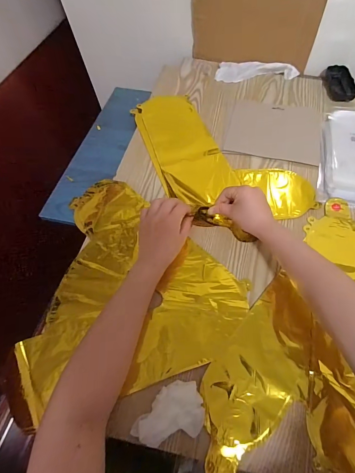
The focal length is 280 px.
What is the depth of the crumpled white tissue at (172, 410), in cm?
34.1
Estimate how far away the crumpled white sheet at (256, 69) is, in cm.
67.1
